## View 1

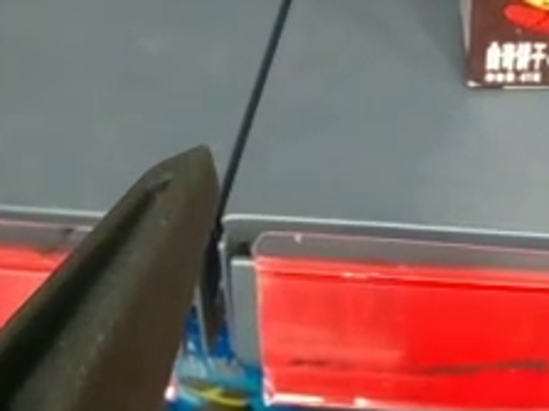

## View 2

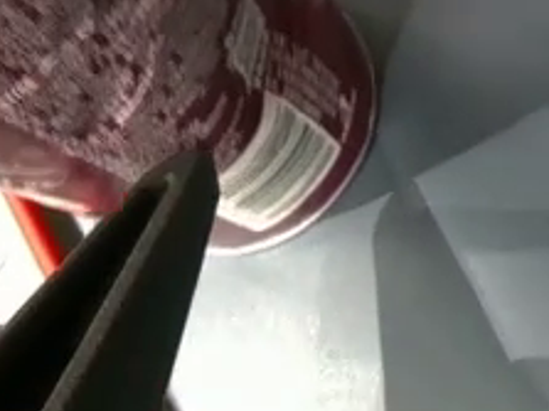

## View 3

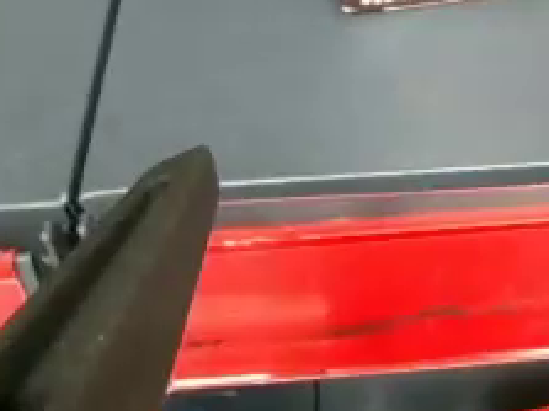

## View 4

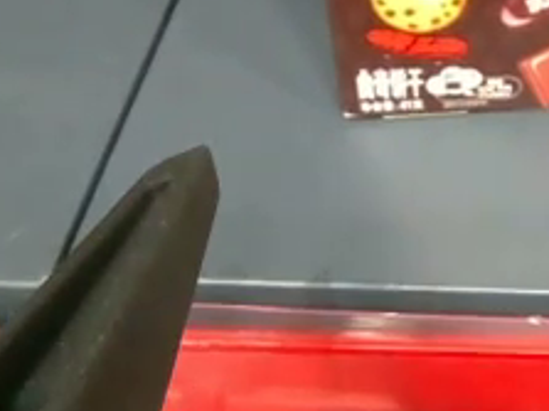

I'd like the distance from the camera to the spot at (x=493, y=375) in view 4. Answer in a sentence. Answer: That's 6.6 inches.
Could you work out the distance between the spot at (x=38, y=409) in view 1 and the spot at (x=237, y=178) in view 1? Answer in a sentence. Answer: My estimate is 5.5 inches.
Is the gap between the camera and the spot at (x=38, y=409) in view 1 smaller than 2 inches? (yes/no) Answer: no
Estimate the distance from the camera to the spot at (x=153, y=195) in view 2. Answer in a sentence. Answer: It's about 4.6 inches away.
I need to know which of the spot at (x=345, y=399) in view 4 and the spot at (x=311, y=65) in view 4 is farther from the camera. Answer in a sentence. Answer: The spot at (x=311, y=65) in view 4 is the more distant one.
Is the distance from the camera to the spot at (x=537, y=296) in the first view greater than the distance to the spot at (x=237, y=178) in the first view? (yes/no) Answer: no
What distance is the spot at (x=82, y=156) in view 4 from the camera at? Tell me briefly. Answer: Roughly 8.9 inches.
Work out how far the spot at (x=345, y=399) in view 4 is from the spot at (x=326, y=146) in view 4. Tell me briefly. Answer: Straight line: 2.6 inches.
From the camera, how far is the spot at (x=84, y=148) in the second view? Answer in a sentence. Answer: Its depth is about 4.9 inches.
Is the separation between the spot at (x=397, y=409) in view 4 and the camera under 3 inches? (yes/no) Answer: no
